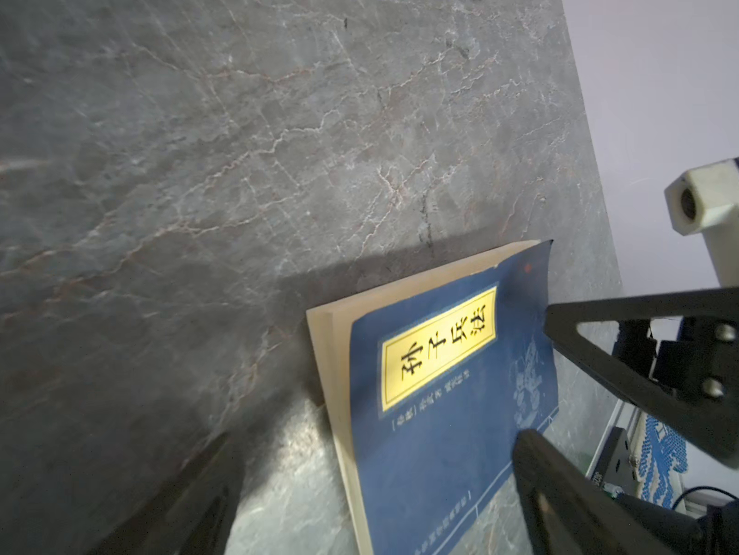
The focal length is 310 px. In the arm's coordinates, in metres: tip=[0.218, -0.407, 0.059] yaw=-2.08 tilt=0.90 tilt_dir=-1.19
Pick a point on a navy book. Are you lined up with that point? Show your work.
Navy book: at (448, 380)
Where the gripper would land if lowered straight down: (305, 424)
Gap right in the picture ≈ 0.066 m
Gap up in the picture ≈ 0.013 m
Picture right, in the arm's axes = (cos(yaw), sin(yaw)) = (cos(-2.08), sin(-2.08)) = (-0.487, -0.873)
Picture up, in the arm's axes = (-sin(yaw), cos(yaw)) = (0.873, -0.487)
Move = gap right × picture right + gap up × picture up = 0.066 × (-0.487, -0.873) + 0.013 × (0.873, -0.487) = (-0.021, -0.064) m
Target = tip + move = (0.218, -0.407) + (-0.021, -0.064) = (0.197, -0.471) m
Length of the move = √((-0.021)² + (-0.064)²) = 0.067 m
Lined up (within 0.02 m)? 0.067 ≥ 0.02, so no
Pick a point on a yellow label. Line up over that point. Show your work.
Yellow label: at (439, 342)
Where the gripper would land if lowered straight down: (305, 424)
Gap right in the picture ≈ 0.056 m
Gap up in the picture ≈ 0.030 m
Picture right, in the arm's axes = (cos(yaw), sin(yaw)) = (cos(-2.08), sin(-2.08)) = (-0.487, -0.873)
Picture up, in the arm's axes = (-sin(yaw), cos(yaw)) = (0.873, -0.487)
Move = gap right × picture right + gap up × picture up = 0.056 × (-0.487, -0.873) + 0.030 × (0.873, -0.487) = (-0.001, -0.063) m
Target = tip + move = (0.218, -0.407) + (-0.001, -0.063) = (0.217, -0.470) m
Length of the move = √((-0.001)² + (-0.063)²) = 0.063 m
Already lined up (within 0.02 m)? 0.063 ≥ 0.02, so no
